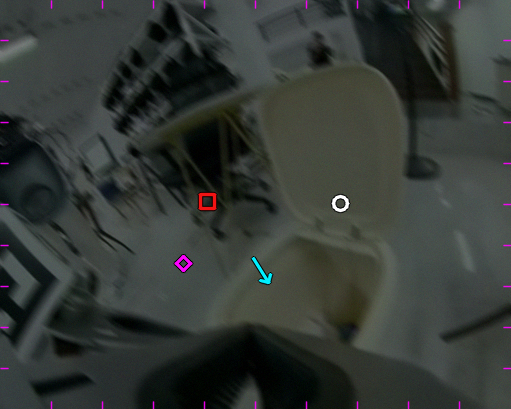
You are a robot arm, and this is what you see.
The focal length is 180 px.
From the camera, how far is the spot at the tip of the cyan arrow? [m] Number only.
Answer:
0.306
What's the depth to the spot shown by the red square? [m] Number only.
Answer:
1.729
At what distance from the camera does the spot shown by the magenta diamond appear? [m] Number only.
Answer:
1.032
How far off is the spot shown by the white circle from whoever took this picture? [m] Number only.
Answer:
0.272
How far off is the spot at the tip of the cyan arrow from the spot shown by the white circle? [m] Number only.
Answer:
0.184
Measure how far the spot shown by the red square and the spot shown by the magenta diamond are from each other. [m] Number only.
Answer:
0.797
